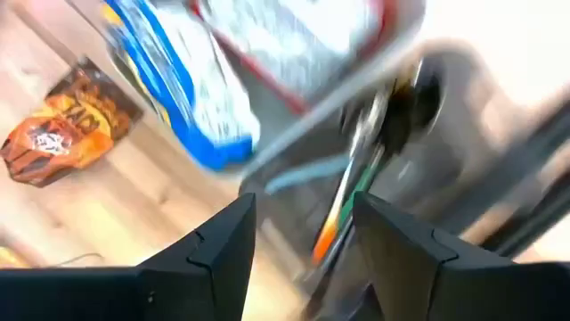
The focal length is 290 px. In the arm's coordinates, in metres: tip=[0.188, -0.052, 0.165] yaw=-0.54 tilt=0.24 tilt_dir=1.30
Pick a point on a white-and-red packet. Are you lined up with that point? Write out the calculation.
White-and-red packet: pixel (303, 36)
Spot straight below the gripper: (305, 153)
Gap right in the picture ≈ -0.003 m
Gap up in the picture ≈ 0.096 m
Picture right, in the arm's axes = (cos(yaw), sin(yaw)) = (cos(-0.54), sin(-0.54)) = (0.858, -0.514)
Picture up, in the arm's axes = (-sin(yaw), cos(yaw)) = (0.514, 0.858)
Move = gap right * picture right + gap up * picture up = -0.003 * (0.858, -0.514) + 0.096 * (0.514, 0.858) = (0.047, 0.084) m
Target = tip + move = (0.188, -0.052) + (0.047, 0.084) = (0.235, 0.032) m
Length of the move = sqrt(0.047^2 + 0.084^2) = 0.096 m
Lined up (within 0.02 m)? 0.096 >= 0.02, so no
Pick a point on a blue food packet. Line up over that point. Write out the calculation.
Blue food packet: pixel (192, 98)
Spot straight below the gripper: (305, 153)
Gap right in the picture ≈ -0.066 m
Gap up in the picture ≈ 0.046 m
Picture right, in the arm's axes = (cos(yaw), sin(yaw)) = (cos(-0.54), sin(-0.54)) = (0.858, -0.514)
Picture up, in the arm's axes = (-sin(yaw), cos(yaw)) = (0.514, 0.858)
Move = gap right * picture right + gap up * picture up = -0.066 * (0.858, -0.514) + 0.046 * (0.514, 0.858) = (-0.033, 0.073) m
Target = tip + move = (0.188, -0.052) + (-0.033, 0.073) = (0.155, 0.021) m
Length of the move = sqrt((-0.033)^2 + 0.073^2) = 0.080 m
Lined up to begin with (within 0.02 m)? 0.080 >= 0.02, so no
